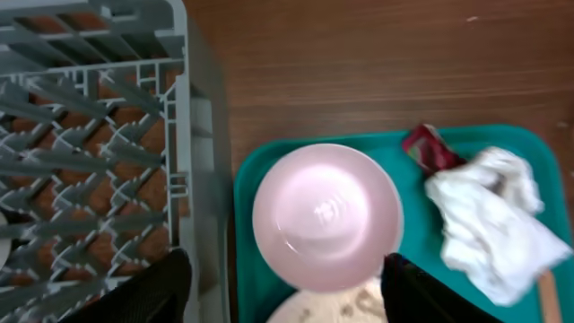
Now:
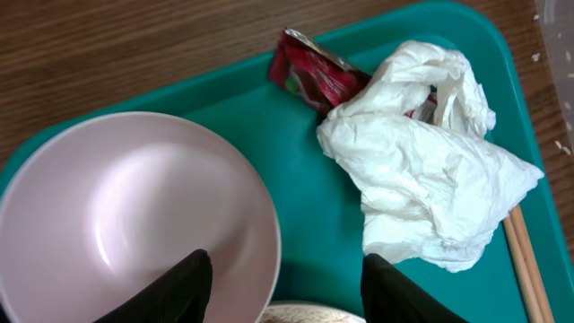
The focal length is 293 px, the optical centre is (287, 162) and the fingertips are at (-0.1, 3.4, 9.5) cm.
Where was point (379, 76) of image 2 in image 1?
[474, 161]
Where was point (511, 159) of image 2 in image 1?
[548, 233]
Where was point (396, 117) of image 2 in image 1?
[478, 186]
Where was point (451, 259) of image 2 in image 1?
[496, 293]
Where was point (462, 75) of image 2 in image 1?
[524, 172]
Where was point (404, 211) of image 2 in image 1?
[471, 243]
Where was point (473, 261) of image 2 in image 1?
[510, 298]
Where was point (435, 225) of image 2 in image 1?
[490, 256]
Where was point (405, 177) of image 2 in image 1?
[477, 222]
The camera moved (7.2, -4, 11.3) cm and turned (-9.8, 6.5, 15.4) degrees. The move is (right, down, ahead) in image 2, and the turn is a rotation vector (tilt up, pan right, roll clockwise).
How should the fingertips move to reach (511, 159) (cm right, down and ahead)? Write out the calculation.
Match in image 1: (548, 233)
Lens distortion: small
Without the rotation = (548, 233) rotated by (9.8, -6.5, -15.4) degrees = (495, 118)
Disparity in y = 118 - 159 = -41 px
Pixels from centre = 118 - 162 = -44 px
Depth = (focal length * move down - pixels from centre * move ahead) / disparity = (293 * (-4) - (-44) * 11.3) / (-41) = (-1172 - (-497.2)) / (-41) = -674.8 / (-41) = 16.5 cm
Right of the camera: about 12.8 cm
Down from the camera: about -0.2 cm
Offset = (right, down, depth) - fingertips = (12.8, -0.2, 16.5) - (-0.1, 3.4, 9.5) = (12.9, -3.6, 7.0) cm
Would closing now pinch that exact spot? no
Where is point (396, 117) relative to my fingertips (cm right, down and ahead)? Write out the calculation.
Match in image 1: (478, 186)
Lens distortion: small, but the shift is too small to rely on once the turn is undone
Depth by eye: about 14.1 cm
Right of the camera = (x - centre x) * depth / focal length = (396 - 287) * 14.1 / 293 = 5.2 cm
Down from the camera = (y - centre y) * depth / focal length = (117 - 162) * 14.1 / 293 = -2.2 cm
Offset = (right, down, depth) - fingertips = (5.2, -2.2, 14.1) - (-0.1, 3.4, 9.5) = (5.3, -5.6, 4.6) cm
Would closing now pinch that exact spot? no
